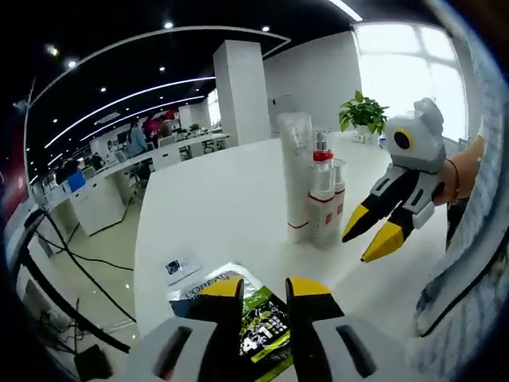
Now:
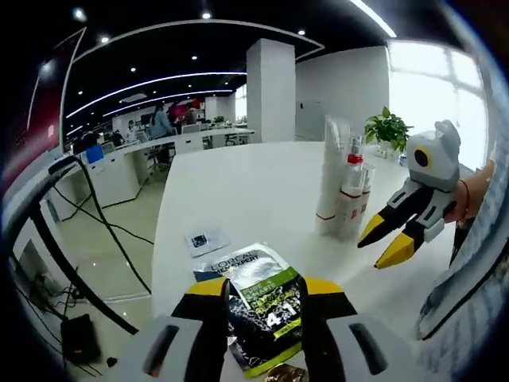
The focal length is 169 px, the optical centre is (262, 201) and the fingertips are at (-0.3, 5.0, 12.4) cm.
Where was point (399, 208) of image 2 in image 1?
[384, 196]
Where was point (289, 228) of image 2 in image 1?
[262, 241]
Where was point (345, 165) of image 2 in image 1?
[310, 167]
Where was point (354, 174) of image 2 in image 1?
[321, 176]
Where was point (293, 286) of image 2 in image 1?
[269, 305]
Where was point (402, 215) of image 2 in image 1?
[387, 203]
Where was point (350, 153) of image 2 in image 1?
[316, 151]
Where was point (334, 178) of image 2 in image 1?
[300, 183]
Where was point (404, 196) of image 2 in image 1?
[388, 182]
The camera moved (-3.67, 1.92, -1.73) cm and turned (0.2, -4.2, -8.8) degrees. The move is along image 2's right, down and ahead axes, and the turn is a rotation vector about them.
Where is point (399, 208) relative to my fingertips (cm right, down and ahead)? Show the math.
In image 1: (384, 196)
Lens distortion: too large to triangulate
Estimated depth ≈ 16.0 cm
Right of the camera ≈ 17.4 cm
Down from the camera ≈ 0.9 cm
Offset = (right, down, depth) − fingertips = (17.4, 0.9, 16.0) − (-0.3, 5.0, 12.4) = (17.7, -4.1, 3.6) cm
Between the fingers? no
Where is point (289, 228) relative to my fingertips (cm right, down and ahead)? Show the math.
In image 1: (262, 241)
Lens distortion: small
Corrected for the turn = (262, 241) rotated by (-0.2, 4.2, 8.8) degrees = (268, 242)
Shift in x = 268 − 289 = -21 px
Pixels from centre = 268 − 262 = 6 px
Depth = (focal length × move right − pixels from centre × move ahead) / shift = (169 × (-3.67) − 6 × (-1.73)) / (-21) = (-620.23 − (-10.38)) / (-21) = -609.85 / (-21) = 29.0 cm
Right of the camera ≈ 4.9 cm
Down from the camera ≈ 4.8 cm
Offset = (right, down, depth) − fingertips = (4.9, 4.8, 29.0) − (-0.3, 5.0, 12.4) = (5.2, -0.2, 16.6) cm
Between the fingers? no
